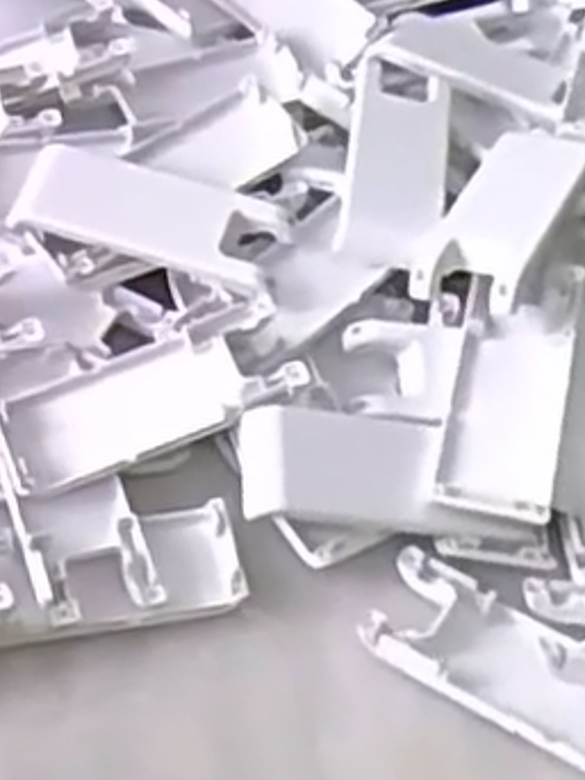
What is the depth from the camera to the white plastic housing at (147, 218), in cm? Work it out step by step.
Edges: (35, 159), (285, 236)
Physical span parallel to the image plane ≈ 9.8 cm
Span in the image = √((285 - 35)² + (236 - 159)²) = 262 px
Focal length ≈ 1460 px
Depth = focal length · physical span / span in the image = 1460 · 9.8 / 262 = 54.6 cm
